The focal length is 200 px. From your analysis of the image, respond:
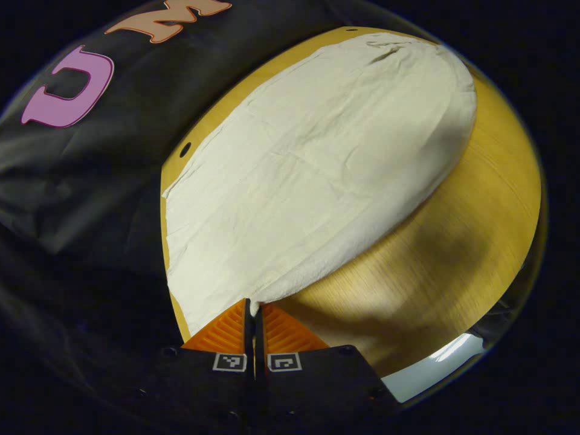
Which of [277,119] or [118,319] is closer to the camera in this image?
[277,119]

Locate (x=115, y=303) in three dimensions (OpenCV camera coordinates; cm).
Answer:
(-55.1, 32.6, 37.4)

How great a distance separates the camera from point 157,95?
340mm

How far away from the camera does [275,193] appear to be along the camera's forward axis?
189 mm

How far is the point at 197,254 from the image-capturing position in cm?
22.8

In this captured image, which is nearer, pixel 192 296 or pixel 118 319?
pixel 192 296

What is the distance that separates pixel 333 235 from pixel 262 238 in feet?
0.228

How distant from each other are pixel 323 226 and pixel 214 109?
0.536 meters

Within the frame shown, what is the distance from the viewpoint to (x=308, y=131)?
0.628 feet

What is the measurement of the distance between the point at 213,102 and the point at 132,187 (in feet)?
1.373

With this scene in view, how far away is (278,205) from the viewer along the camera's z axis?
182 mm

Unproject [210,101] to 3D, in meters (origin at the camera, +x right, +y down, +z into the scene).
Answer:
(-0.230, -0.423, 0.473)

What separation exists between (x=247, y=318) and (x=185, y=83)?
0.636m

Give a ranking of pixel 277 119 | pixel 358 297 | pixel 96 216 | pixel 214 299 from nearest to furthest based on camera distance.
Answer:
pixel 358 297
pixel 214 299
pixel 277 119
pixel 96 216

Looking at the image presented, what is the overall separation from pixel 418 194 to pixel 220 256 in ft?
0.671

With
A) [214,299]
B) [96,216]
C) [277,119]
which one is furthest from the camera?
[96,216]

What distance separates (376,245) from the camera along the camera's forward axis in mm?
132

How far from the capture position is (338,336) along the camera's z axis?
0.119 meters

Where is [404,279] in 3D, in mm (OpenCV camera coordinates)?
(83, 47, 113)

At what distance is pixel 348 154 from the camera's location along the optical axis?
6.17 inches

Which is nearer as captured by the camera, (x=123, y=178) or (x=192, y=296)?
(x=192, y=296)

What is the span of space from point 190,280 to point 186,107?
21.75 inches

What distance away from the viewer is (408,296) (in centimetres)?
10.7
